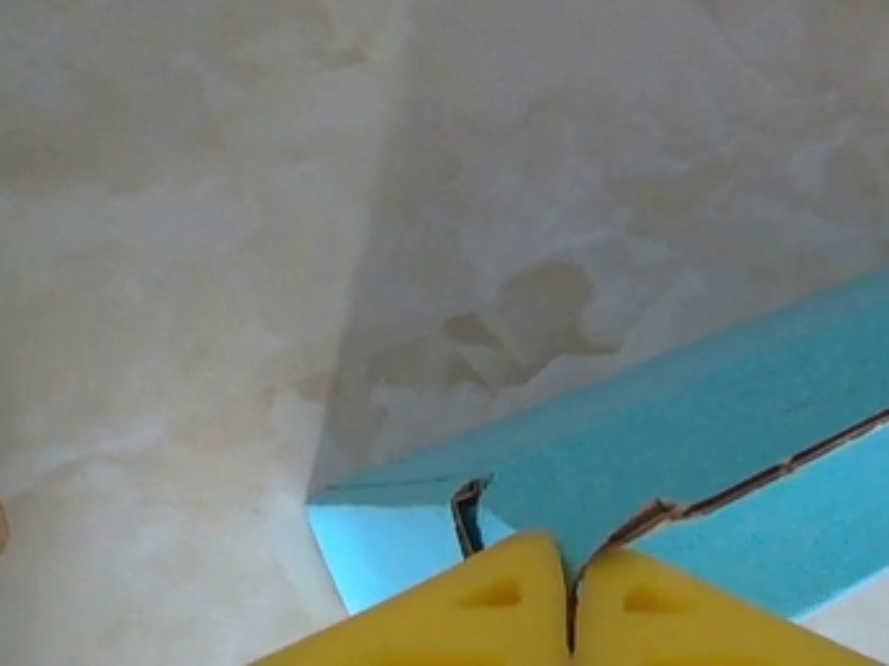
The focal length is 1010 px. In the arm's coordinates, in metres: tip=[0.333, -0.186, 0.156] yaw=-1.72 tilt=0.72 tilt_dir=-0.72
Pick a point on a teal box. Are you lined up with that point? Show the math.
Teal box: at (798, 449)
Spot straight below the gripper: (289, 466)
Offset right in the picture ~ 0.030 m
Offset up in the picture ~ 0.014 m
Picture right, in the arm's axes = (cos(yaw), sin(yaw)) = (cos(-1.72), sin(-1.72)) = (-0.149, -0.989)
Picture up, in the arm's axes = (-sin(yaw), cos(yaw)) = (0.989, -0.149)
Move = offset right * picture right + offset up * picture up = 0.030 * (-0.149, -0.989) + 0.014 * (0.989, -0.149) = (0.009, -0.032) m
New position = tip + move = (0.333, -0.186) + (0.009, -0.032) = (0.342, -0.218) m
Distance to move = sqrt(0.009**2 + (-0.032)**2) = 0.033 m
Lined up (within 0.02 m)? 0.033 >= 0.02, so no
